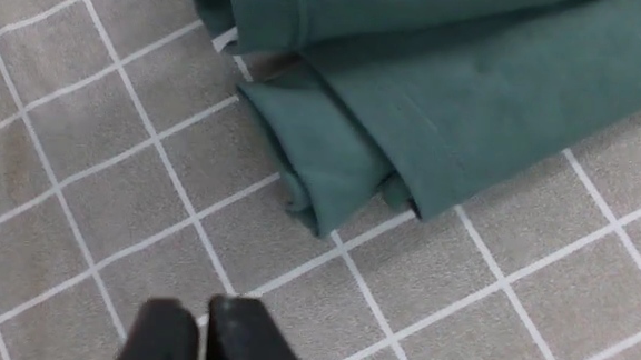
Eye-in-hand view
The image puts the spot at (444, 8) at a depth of 15.3 inches.
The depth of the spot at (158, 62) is 16.9 inches.
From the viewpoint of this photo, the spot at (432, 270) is 15.9 inches away.
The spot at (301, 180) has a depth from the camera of 14.9 inches.
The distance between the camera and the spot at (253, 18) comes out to 15.2 inches.
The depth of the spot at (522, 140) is 15.3 inches.
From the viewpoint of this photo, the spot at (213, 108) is 16.7 inches away.
